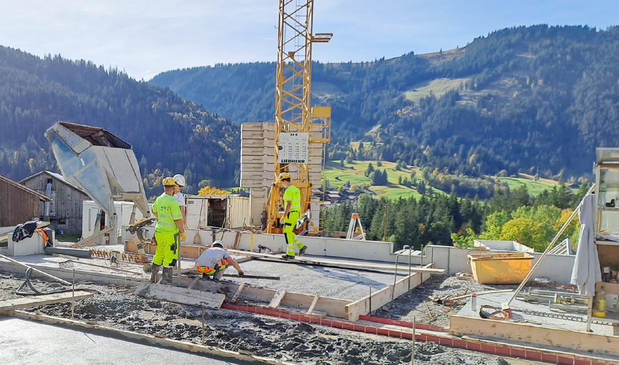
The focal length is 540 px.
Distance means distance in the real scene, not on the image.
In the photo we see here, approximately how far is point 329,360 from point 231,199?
2110 cm

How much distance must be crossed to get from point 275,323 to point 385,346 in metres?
1.93

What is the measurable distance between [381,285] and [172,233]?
433cm

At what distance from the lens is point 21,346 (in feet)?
22.4

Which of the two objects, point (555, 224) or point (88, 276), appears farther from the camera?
point (555, 224)

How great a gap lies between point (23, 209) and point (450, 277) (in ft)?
90.5

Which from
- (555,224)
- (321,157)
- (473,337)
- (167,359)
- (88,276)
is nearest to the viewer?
(167,359)

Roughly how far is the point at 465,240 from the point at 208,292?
59.5 meters

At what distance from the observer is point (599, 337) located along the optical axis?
7184 millimetres

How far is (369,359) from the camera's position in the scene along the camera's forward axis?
6.79 meters

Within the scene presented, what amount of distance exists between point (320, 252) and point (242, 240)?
8.44ft

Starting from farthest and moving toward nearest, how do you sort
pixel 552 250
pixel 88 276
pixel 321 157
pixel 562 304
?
1. pixel 321 157
2. pixel 552 250
3. pixel 88 276
4. pixel 562 304

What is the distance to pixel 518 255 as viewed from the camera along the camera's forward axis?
470 inches

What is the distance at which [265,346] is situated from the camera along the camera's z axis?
7223 millimetres

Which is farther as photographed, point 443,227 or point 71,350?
point 443,227

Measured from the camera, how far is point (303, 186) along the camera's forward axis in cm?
2233

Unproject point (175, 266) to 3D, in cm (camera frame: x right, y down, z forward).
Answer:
(-266, 168, 1068)

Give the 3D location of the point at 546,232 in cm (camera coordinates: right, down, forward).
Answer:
(2927, 616, 6625)

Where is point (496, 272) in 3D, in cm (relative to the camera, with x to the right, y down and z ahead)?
(398, 193, 1145)

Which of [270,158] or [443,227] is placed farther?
[443,227]

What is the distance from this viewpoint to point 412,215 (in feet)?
255

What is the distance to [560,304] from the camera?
9.12 m

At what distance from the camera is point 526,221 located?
2559 inches
